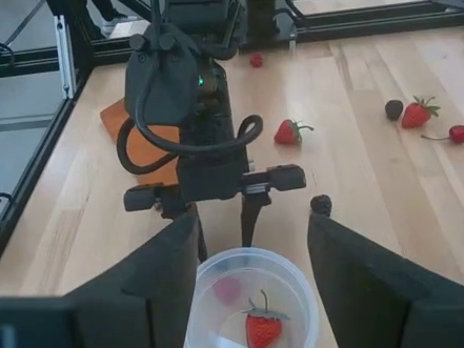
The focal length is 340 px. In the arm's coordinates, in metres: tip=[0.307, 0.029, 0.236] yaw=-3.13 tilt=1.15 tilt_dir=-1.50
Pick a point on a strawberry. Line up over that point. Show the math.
Strawberry: pixel (263, 330)
Where the gripper would land: below the picture
Gap right in the picture ≈ -0.004 m
Gap up in the picture ≈ 0.056 m
Picture right, in the arm's axes = (cos(yaw), sin(yaw)) = (cos(-3.13), sin(-3.13)) = (-1.000, -0.012)
Picture up, in the arm's axes = (-sin(yaw), cos(yaw)) = (0.012, -1.000)
Move = gap right × picture right + gap up × picture up = -0.004 × (-1.000, -0.012) + 0.056 × (0.012, -1.000) = (0.005, -0.056) m
Target = tip + move = (0.307, 0.029) + (0.005, -0.056) = (0.312, -0.027) m
Distance to move = √(0.005² + (-0.056)²) = 0.056 m
Already lined up (within 0.02 m)? 0.056 ≥ 0.02, so no
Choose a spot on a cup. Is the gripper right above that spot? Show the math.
Cup: pixel (245, 306)
Where the gripper would land: below the picture
Gap right in the picture ≈ -0.019 m
Gap up in the picture ≈ 0.082 m
Picture right, in the arm's axes = (cos(yaw), sin(yaw)) = (cos(-3.13), sin(-3.13)) = (-1.000, -0.012)
Picture up, in the arm's axes = (-sin(yaw), cos(yaw)) = (0.012, -1.000)
Move = gap right × picture right + gap up × picture up = -0.019 × (-1.000, -0.012) + 0.082 × (0.012, -1.000) = (0.020, -0.082) m
Target = tip + move = (0.307, 0.029) + (0.020, -0.082) = (0.327, -0.053) m
Distance to move = √(0.020² + (-0.082)²) = 0.084 m
Lined up (within 0.02 m)? 0.084 ≥ 0.02, so no
